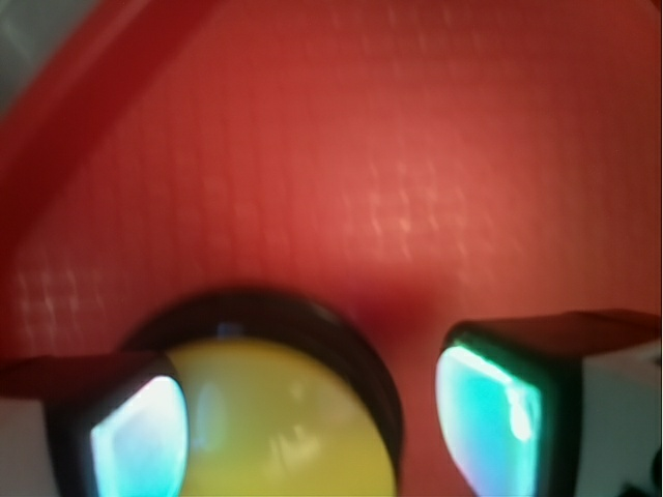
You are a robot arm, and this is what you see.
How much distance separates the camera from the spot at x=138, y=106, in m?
Around 0.089 metres
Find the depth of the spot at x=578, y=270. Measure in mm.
Around 101 millimetres
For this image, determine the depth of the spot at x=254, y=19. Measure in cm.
Around 9.0 centimetres
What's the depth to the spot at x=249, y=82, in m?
Around 0.091 metres
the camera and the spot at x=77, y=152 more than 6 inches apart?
No
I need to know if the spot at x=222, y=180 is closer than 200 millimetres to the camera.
Yes
